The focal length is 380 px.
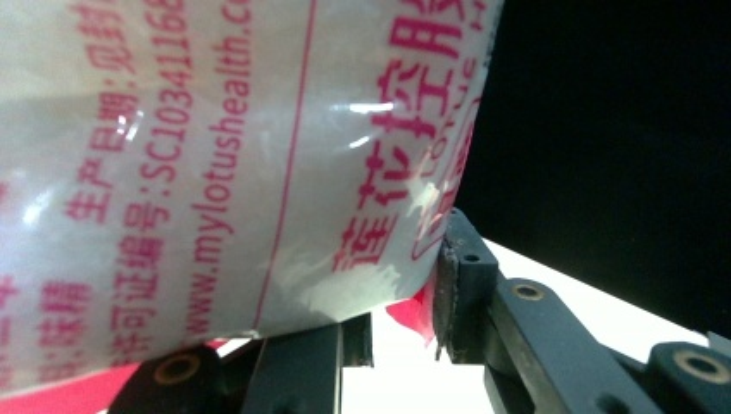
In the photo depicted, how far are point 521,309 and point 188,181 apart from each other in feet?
0.195

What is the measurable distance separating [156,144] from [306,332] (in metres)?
0.037

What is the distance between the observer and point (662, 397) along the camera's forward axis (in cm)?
5.6

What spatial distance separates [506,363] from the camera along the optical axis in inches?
2.85

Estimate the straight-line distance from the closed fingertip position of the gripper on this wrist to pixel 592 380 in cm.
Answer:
6.8

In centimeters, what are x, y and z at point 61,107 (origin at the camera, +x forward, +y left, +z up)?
(4.4, 3.6, 1.2)

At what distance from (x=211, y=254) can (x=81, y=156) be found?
1.9 cm

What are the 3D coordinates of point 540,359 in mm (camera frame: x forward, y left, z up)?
(57, -27, -23)

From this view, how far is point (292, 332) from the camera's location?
62 mm

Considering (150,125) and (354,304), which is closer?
(150,125)

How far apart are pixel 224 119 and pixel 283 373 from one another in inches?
1.44

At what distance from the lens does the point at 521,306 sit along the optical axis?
0.228ft

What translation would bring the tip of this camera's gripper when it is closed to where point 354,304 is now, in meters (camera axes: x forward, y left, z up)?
(-0.048, 0.012, -0.010)

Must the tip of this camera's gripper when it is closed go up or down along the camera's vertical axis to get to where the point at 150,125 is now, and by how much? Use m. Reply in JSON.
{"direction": "up", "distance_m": 0.017}

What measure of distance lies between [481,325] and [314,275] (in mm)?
41

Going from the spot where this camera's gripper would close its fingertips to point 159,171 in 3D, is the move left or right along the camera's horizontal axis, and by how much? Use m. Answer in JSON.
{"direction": "left", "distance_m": 0.035}

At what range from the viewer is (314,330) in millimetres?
63

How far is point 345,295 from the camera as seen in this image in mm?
64

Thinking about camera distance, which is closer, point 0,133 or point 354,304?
point 0,133

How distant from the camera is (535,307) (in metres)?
0.069

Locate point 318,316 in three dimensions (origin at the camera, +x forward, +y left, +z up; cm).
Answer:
(6.3, 0.8, -1.8)

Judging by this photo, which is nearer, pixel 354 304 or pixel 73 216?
pixel 73 216

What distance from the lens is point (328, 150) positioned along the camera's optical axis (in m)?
0.051

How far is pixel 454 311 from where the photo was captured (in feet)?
0.254
